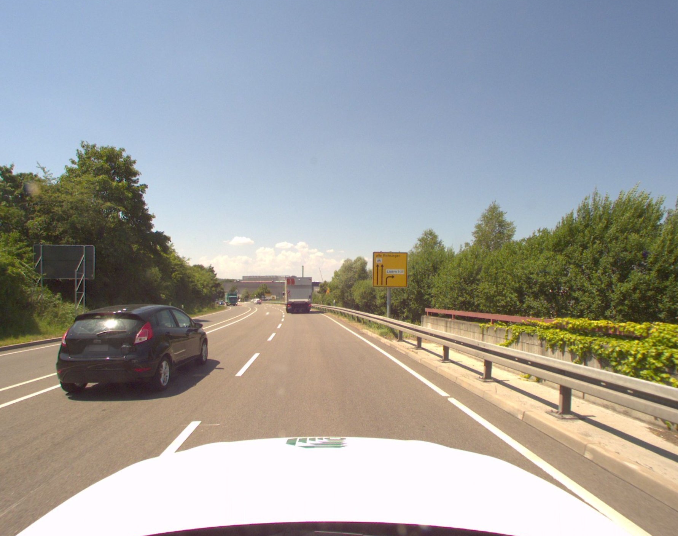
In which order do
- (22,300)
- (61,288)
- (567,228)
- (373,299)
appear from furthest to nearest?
(373,299)
(61,288)
(567,228)
(22,300)

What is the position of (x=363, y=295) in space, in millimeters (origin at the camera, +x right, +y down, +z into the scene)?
(3599, 4444, 59395)

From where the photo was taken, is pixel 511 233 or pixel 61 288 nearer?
pixel 61 288

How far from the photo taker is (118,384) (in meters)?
4.62

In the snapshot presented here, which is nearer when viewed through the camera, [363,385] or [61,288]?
[363,385]

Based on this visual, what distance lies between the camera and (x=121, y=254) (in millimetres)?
24737

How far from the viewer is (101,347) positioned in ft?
15.1

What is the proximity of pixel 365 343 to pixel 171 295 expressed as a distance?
34817mm

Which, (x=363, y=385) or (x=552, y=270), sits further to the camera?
(x=552, y=270)

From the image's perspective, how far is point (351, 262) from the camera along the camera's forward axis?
70446 mm

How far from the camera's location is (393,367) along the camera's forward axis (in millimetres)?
7992

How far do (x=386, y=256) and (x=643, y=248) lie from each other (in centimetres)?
1099

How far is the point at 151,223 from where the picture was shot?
1027 inches

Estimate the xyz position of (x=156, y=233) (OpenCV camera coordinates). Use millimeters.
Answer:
(-13088, -2354, 25578)

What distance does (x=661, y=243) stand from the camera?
49.6 feet

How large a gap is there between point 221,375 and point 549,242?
17203 millimetres

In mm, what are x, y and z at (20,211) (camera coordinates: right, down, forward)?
(-19419, -3387, 21294)

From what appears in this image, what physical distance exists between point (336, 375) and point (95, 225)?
82.5 ft

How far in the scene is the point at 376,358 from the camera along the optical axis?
9212 millimetres

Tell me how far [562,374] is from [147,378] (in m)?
5.83

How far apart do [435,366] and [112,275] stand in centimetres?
2948

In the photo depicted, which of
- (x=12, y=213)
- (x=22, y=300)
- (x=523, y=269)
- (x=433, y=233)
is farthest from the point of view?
(x=433, y=233)

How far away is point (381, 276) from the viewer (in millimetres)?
21462
